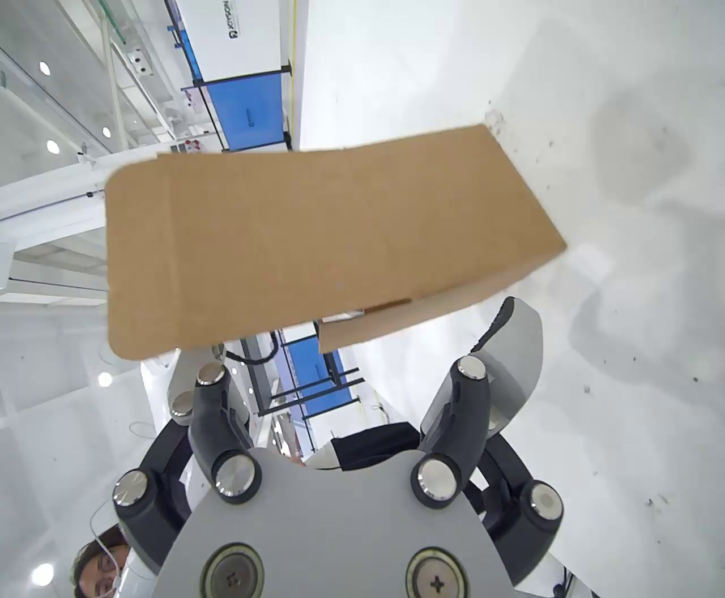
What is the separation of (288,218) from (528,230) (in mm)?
104

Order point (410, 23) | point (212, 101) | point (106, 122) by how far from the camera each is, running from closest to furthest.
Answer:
point (410, 23), point (212, 101), point (106, 122)

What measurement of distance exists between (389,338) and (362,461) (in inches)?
23.24

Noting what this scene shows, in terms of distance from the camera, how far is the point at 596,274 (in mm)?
105

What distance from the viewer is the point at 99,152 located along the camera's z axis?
3.478 meters

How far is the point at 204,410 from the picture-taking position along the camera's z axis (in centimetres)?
7.4

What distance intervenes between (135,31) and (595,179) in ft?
18.630

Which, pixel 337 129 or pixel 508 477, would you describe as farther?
pixel 337 129

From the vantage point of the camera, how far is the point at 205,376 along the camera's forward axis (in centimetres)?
8.5

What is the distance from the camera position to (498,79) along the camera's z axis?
0.123 meters

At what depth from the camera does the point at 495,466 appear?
8.1 cm

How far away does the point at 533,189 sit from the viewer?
0.406 ft

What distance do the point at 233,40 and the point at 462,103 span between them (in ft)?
9.541

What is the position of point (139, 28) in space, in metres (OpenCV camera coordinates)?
(-2.897, -3.582, 3.348)

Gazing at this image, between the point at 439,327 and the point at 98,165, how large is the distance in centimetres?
413.8

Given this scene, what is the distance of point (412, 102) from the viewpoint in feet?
0.646

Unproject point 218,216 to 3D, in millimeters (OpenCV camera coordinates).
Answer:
(-52, -29, 107)

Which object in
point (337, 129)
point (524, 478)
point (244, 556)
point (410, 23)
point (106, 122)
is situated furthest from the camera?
point (106, 122)

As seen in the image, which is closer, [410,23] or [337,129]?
[410,23]

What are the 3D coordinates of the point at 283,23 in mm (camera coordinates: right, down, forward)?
(-558, -2234, 2151)

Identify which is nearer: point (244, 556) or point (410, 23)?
point (244, 556)

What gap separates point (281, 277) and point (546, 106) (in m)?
0.130

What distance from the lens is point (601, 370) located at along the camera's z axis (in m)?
0.112
